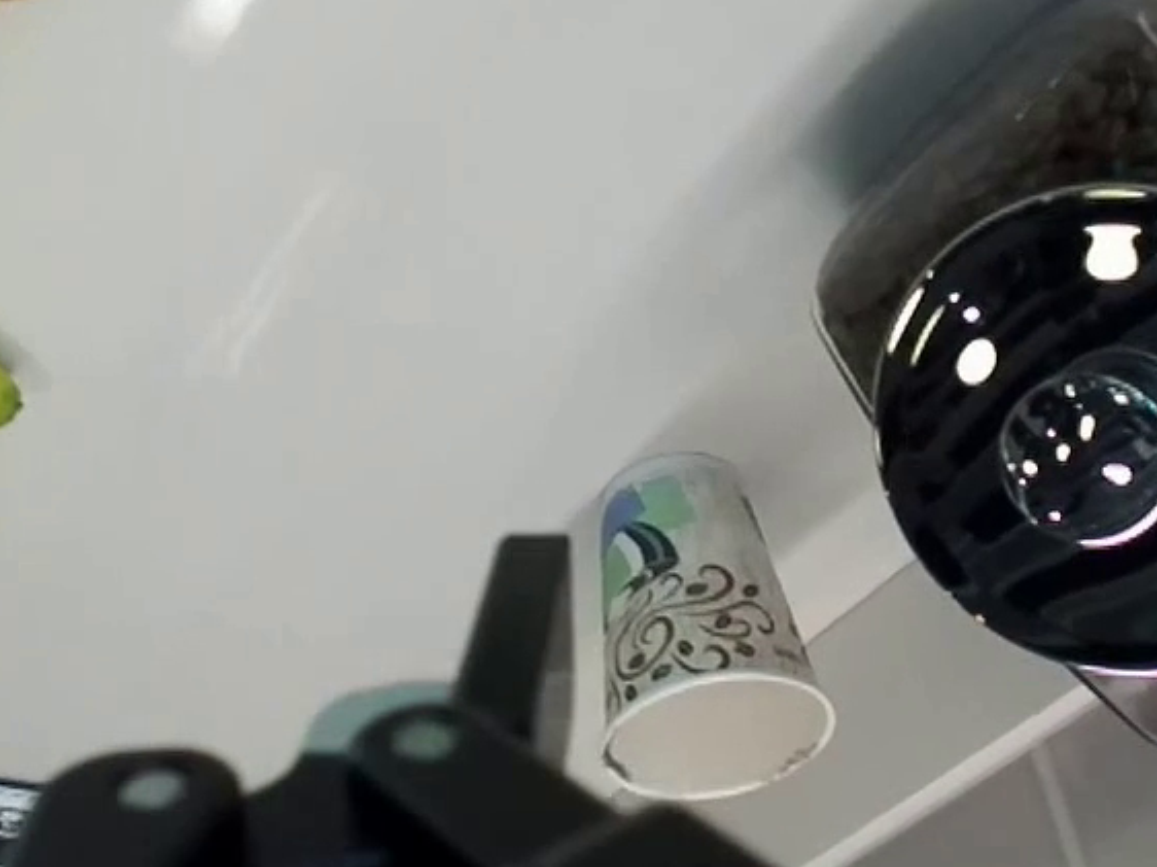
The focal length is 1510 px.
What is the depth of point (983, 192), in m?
0.412
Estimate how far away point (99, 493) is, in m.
0.564
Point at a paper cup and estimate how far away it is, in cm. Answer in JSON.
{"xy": [719, 709], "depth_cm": 57.9}
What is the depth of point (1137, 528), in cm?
36.9
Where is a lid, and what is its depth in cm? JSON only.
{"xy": [1131, 390], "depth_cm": 36.5}
